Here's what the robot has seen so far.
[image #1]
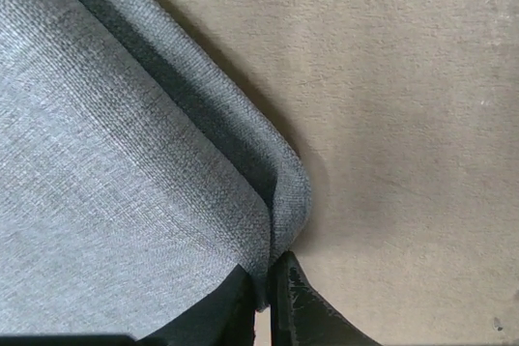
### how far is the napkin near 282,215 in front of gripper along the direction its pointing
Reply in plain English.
Still 7 mm.

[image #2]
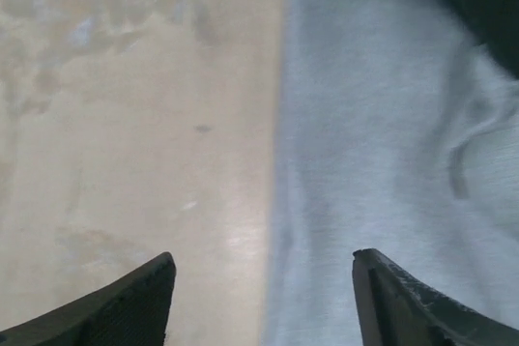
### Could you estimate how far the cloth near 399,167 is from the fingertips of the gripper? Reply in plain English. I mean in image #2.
Estimated at 133 mm.

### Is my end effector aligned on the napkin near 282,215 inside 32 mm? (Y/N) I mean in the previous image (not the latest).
Y

